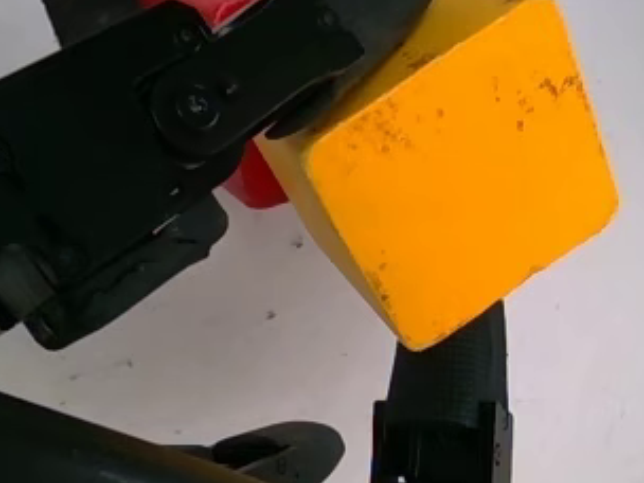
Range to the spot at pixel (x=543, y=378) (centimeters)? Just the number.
35.7
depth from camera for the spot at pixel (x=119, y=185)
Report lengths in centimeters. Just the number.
8.4
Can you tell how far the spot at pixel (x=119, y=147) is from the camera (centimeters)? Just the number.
8.4
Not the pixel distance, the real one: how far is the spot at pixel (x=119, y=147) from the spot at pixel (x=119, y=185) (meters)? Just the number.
0.004
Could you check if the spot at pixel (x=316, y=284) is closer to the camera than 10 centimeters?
no
